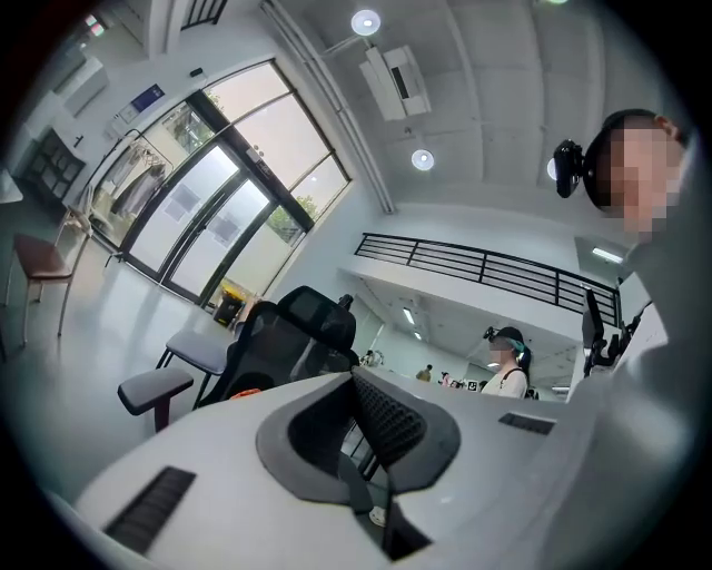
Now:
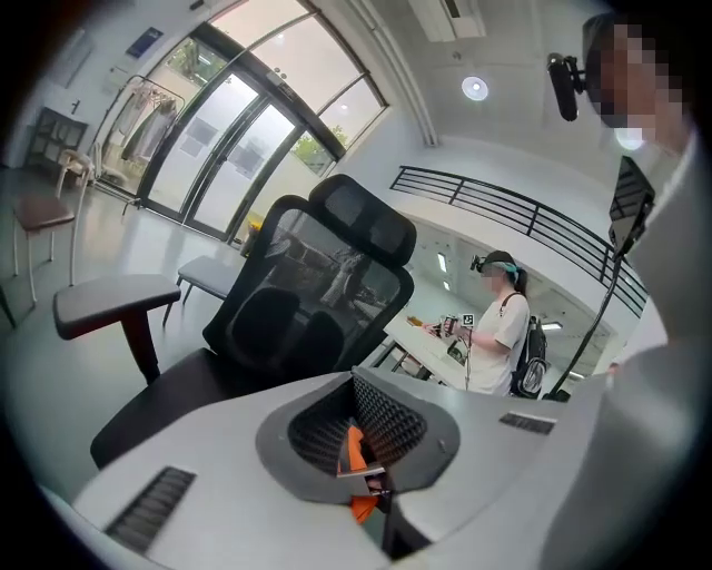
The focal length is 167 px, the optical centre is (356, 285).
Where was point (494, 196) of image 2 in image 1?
[446, 252]
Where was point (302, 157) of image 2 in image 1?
[275, 225]
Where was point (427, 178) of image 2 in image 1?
[386, 243]
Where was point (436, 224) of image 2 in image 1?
[397, 284]
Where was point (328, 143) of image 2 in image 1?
[298, 216]
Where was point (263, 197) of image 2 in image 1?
[237, 265]
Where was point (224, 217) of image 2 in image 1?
[199, 281]
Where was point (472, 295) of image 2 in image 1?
[443, 341]
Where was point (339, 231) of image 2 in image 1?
[301, 326]
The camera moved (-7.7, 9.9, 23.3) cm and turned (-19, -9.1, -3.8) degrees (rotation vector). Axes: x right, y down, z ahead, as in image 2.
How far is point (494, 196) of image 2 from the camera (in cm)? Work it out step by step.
Match in image 1: (446, 252)
Lens distortion: too large to triangulate
Depth: about 242.5 cm
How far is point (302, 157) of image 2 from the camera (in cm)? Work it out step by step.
Match in image 1: (275, 225)
Lens distortion: too large to triangulate
Depth: about 256.7 cm
